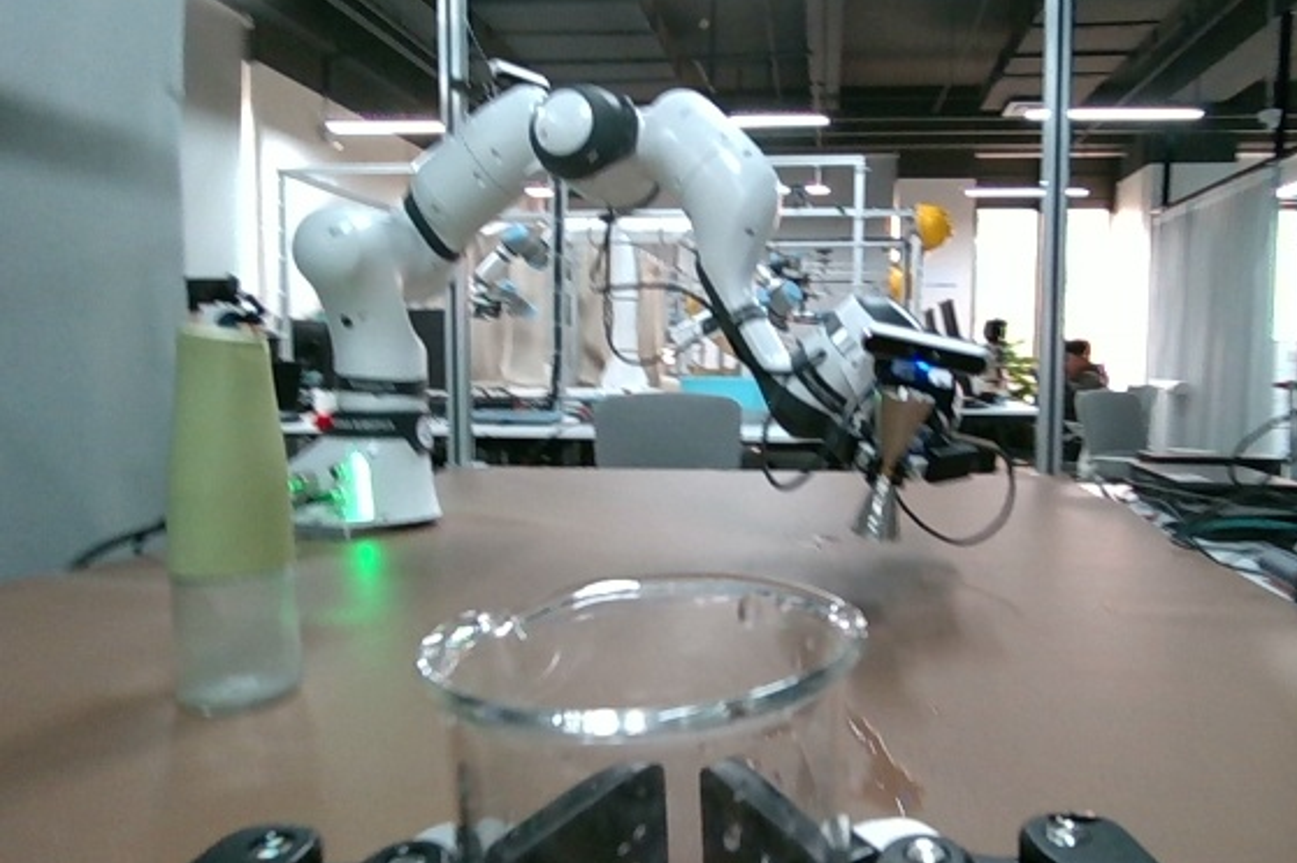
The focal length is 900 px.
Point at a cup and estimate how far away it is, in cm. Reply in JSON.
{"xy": [646, 727], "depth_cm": 9.8}
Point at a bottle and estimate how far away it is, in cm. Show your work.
Location: (228, 518)
Edge pixels: (215, 326), (241, 708)
Span in the image = sqrt((241 - 215)**2 + (708 - 326)**2) = 383 px
Physical span ~ 23.7 cm
Distance from the camera = focal length * physical span / span in the image = 900 * 23.7 / 383 = 55.7 cm
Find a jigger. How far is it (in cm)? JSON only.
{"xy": [906, 409], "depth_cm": 82.5}
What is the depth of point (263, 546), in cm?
55.8
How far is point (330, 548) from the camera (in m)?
1.043
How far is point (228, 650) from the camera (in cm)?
55.4
